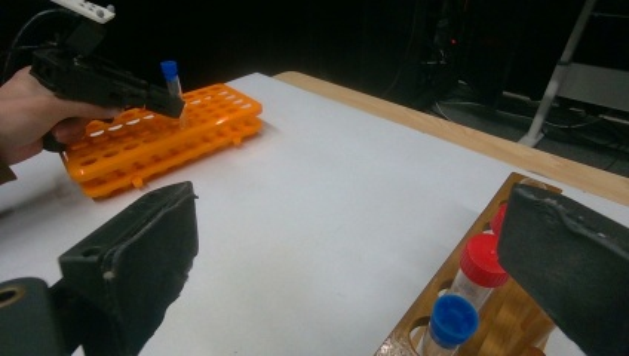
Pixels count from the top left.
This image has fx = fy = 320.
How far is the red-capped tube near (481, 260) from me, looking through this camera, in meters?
0.132 meters.
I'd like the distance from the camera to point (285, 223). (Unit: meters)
0.334 meters.
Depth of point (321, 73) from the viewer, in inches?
70.3 inches.
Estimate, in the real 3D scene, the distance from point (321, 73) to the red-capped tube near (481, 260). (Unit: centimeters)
176.4 centimeters.
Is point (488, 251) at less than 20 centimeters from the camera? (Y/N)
Y.
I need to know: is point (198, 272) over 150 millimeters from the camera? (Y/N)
Y.
